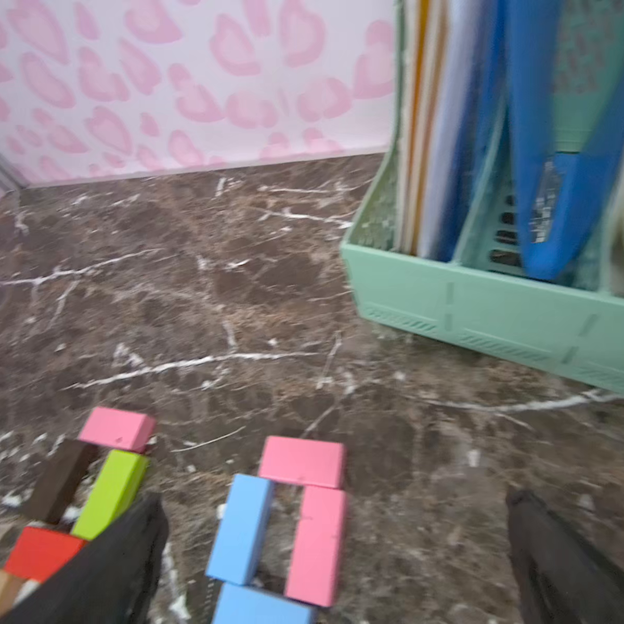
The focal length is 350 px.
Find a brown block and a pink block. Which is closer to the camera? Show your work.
Brown block: at (45, 505), depth: about 28.6 cm
Pink block: at (312, 579), depth: about 21.9 cm
Comparison: 21.9 < 28.6
Closer to the camera: pink block
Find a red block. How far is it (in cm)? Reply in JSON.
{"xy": [45, 549], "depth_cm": 26.7}
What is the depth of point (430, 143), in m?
0.183
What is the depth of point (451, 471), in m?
0.245
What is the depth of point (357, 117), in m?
0.467
